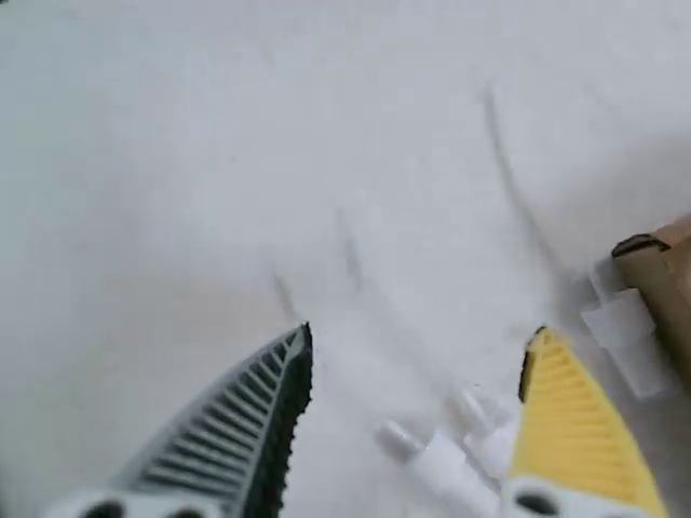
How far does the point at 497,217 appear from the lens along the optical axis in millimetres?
219

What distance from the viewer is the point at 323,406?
0.226 m

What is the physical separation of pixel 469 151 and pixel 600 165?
0.185 feet

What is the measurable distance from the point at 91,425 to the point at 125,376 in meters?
0.032

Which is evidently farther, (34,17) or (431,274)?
(34,17)

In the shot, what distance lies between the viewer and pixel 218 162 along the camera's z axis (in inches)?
10.33

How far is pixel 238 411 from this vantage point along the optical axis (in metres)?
0.096

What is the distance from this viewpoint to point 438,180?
0.228 metres

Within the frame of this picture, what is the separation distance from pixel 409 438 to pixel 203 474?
151 millimetres

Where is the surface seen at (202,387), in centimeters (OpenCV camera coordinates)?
(-7.1, 6.3, 24.0)

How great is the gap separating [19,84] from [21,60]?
18 millimetres

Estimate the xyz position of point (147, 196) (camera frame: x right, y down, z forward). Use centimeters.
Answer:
(-11.0, -3.5, 26.9)

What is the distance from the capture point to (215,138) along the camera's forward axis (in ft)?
0.876

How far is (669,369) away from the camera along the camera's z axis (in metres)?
0.197

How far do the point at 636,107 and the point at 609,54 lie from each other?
0.094 feet

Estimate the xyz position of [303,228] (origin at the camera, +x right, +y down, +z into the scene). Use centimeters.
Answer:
(-2.1, -1.6, 24.0)

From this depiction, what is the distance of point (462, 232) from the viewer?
22.2 cm

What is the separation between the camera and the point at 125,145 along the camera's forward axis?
0.928 feet

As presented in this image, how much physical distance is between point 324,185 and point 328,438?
12.1 cm

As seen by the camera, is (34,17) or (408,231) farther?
(34,17)
